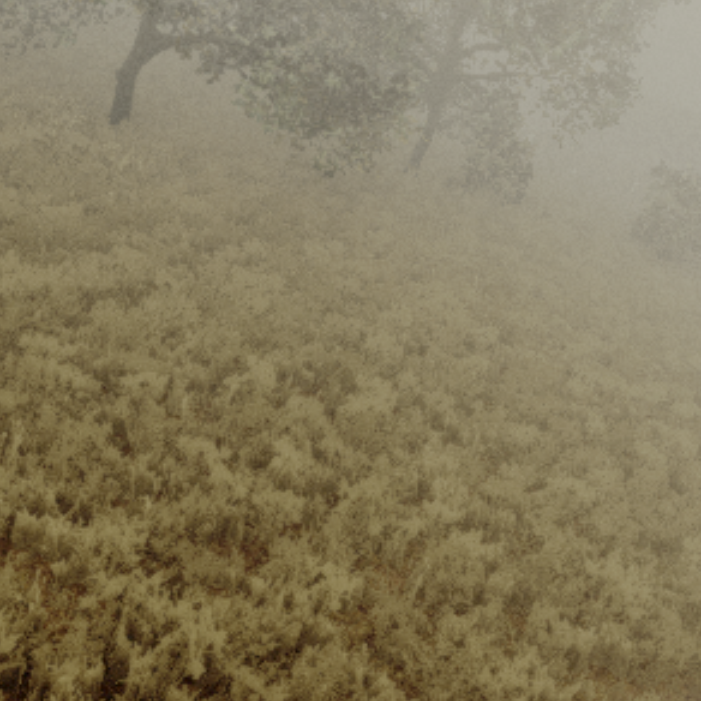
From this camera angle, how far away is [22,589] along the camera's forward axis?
239 inches

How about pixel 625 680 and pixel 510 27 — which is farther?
pixel 510 27

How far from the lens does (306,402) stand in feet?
29.9

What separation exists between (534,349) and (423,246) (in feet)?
13.0

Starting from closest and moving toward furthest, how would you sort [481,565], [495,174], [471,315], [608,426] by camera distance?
[481,565], [608,426], [471,315], [495,174]

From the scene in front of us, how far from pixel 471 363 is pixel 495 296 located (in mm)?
3169

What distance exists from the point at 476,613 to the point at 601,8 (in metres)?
16.2

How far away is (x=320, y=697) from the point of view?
233 inches

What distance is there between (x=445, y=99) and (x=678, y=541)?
17.7 meters

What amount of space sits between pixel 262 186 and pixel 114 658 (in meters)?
11.8

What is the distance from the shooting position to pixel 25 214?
12160mm

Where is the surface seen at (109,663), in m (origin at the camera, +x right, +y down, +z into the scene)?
(-1.60, 2.11, 5.97)

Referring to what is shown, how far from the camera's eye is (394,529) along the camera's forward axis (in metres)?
8.05

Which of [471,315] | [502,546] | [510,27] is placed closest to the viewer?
[502,546]

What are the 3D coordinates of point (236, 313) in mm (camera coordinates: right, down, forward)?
(-1472, -564, 10764)

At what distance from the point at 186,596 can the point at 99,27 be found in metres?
29.1

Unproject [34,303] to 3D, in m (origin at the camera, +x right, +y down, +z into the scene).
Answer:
(-3.58, -0.62, 9.56)

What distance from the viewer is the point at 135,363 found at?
29.4ft

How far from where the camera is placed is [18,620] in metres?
5.89

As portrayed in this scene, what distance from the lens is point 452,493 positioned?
830 cm

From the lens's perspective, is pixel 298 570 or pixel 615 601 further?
pixel 615 601

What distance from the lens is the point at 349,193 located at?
19513 mm

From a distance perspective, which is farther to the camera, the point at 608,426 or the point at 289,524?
the point at 608,426
